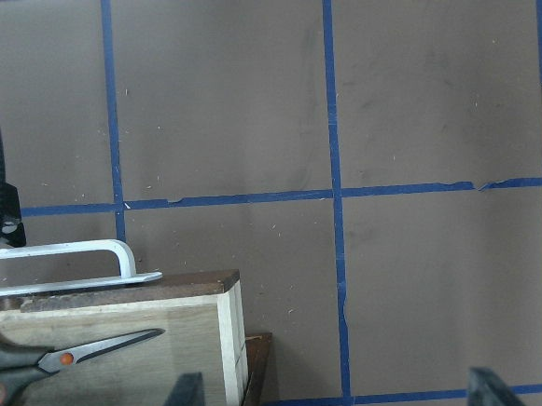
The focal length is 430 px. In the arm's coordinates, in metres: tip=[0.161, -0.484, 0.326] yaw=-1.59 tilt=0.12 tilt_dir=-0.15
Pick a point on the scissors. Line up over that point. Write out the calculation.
Scissors: pixel (25, 365)
Going straight down, the gripper lands at: (309, 279)
Offset right in the picture: about -0.224 m
Offset up in the picture: about -0.044 m
Picture right, in the arm's axes = (cos(yaw), sin(yaw)) = (cos(-1.59), sin(-1.59)) = (-0.019, -1.000)
Picture up, in the arm's axes = (-sin(yaw), cos(yaw)) = (1.000, -0.019)
Move = offset right * picture right + offset up * picture up = -0.224 * (-0.019, -1.000) + (-0.044) * (1.000, -0.019) = (-0.040, 0.225) m
Target = tip + move = (0.161, -0.484) + (-0.040, 0.225) = (0.121, -0.259) m
Length of the move = sqrt((-0.040)^2 + 0.225^2) = 0.229 m
Lined up before moving (within 0.02 m)? 0.229 >= 0.02, so no
